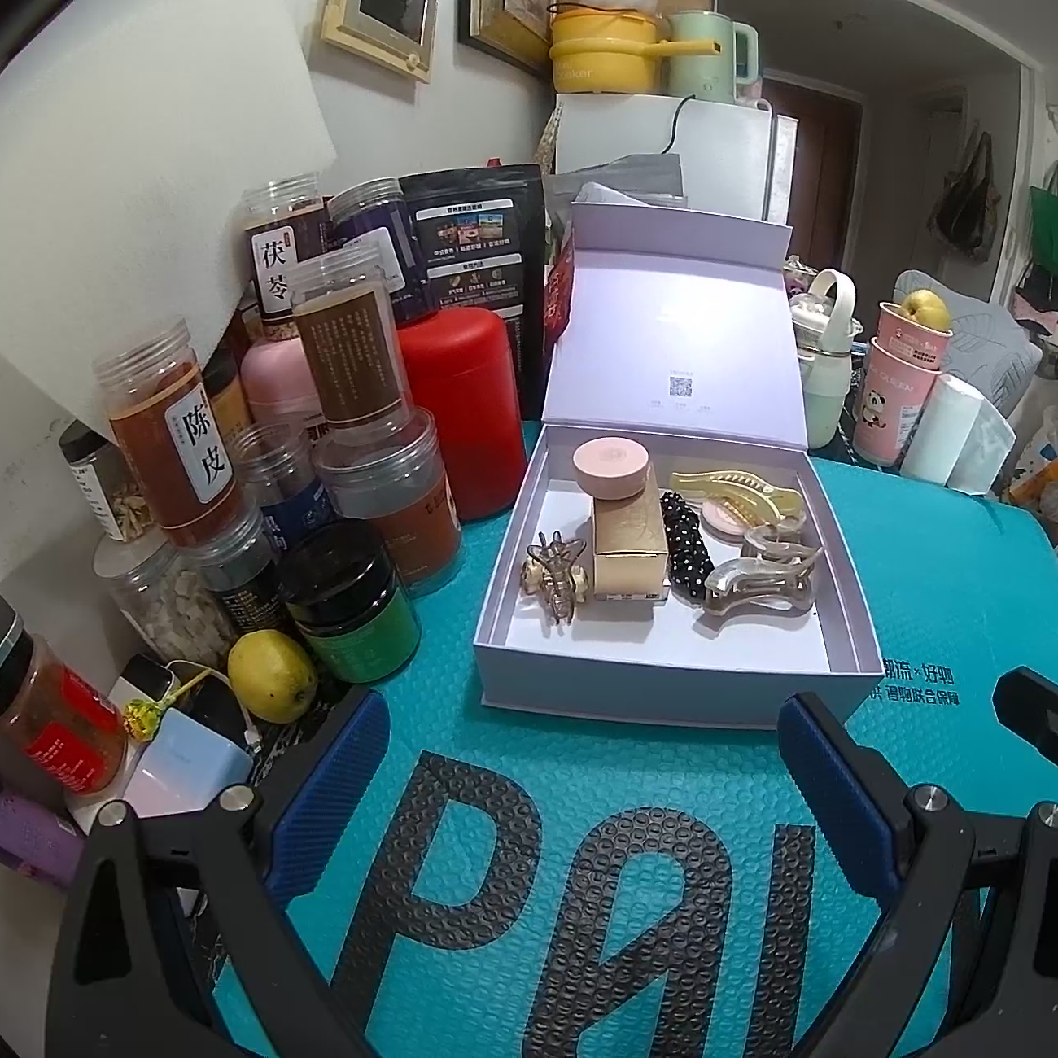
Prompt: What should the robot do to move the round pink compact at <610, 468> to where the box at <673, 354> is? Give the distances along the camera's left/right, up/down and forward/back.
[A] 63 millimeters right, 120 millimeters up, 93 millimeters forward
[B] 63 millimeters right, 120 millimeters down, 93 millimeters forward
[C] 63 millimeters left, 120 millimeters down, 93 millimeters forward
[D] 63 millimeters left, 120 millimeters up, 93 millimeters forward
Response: A

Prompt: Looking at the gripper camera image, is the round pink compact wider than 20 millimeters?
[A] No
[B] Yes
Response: B

